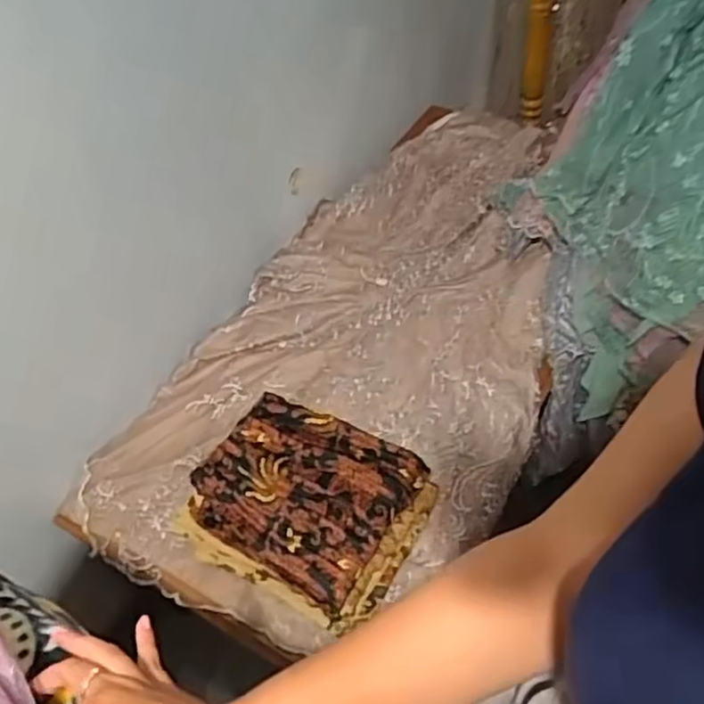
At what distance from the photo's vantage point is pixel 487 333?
1.184 metres

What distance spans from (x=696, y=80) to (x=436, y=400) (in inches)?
24.52

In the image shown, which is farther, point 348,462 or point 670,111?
point 670,111

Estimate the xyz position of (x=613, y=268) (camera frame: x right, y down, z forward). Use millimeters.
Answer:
(404, -129, 1084)

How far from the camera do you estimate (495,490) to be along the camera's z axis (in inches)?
39.68

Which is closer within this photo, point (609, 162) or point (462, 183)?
point (609, 162)

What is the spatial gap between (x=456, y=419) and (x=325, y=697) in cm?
74.2

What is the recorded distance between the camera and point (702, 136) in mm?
1037

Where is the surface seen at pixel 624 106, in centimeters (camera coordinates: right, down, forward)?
(44.3, -39.9, 114.1)

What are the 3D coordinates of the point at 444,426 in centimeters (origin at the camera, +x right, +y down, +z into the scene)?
(14.2, 11.4, 107.8)

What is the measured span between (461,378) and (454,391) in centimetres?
2.8

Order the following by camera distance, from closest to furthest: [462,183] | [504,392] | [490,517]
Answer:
[490,517] → [504,392] → [462,183]

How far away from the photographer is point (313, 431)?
0.953 metres

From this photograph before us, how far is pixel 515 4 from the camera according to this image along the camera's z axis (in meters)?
1.747

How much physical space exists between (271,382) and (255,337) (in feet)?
0.327

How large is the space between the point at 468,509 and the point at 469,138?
0.885 m

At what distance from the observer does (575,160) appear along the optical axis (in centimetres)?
121.5

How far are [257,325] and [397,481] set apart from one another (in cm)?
43.2

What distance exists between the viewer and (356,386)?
1131mm

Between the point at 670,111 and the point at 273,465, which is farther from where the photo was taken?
the point at 670,111

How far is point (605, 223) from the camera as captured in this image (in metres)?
1.133

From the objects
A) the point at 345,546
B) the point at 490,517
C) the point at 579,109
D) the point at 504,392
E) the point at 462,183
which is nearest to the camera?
the point at 345,546

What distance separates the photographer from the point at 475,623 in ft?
1.234
